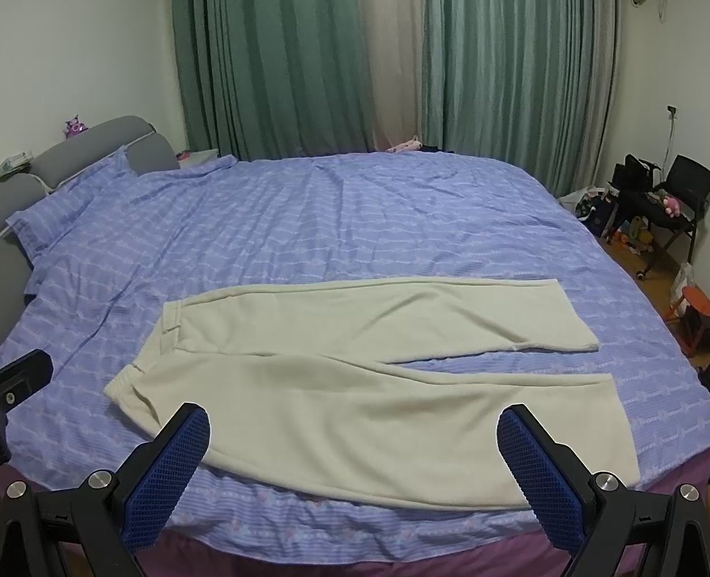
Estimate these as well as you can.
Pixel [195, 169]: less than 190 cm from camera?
yep
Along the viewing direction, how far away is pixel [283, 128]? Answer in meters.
2.281 m, roughly.
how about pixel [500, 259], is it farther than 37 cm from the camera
yep
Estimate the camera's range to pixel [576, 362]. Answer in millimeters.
Somewhere near 561 mm.
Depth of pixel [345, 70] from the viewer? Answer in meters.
Approximately 2.015 m.
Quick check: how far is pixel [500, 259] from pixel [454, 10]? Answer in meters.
Close to 1.966 m.
